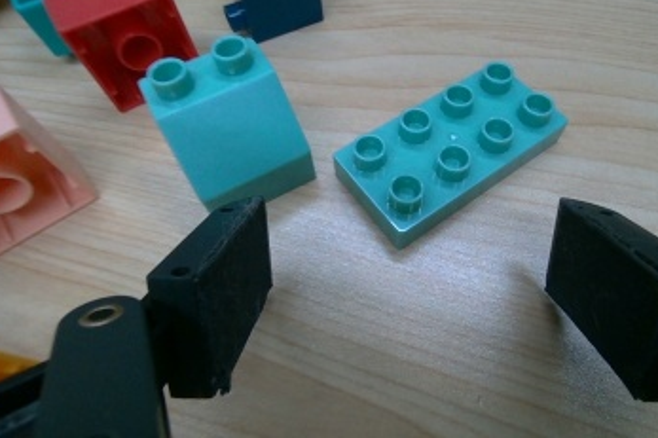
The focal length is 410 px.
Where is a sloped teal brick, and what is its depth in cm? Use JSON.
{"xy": [226, 126], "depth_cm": 10.2}
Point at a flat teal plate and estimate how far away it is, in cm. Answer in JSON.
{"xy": [452, 148], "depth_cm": 11.0}
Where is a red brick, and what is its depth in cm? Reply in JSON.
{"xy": [116, 35], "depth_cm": 12.1}
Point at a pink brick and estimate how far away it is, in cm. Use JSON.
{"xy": [12, 173], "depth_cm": 10.0}
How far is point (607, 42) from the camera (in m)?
0.152
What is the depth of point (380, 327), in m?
0.101
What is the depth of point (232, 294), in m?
0.072
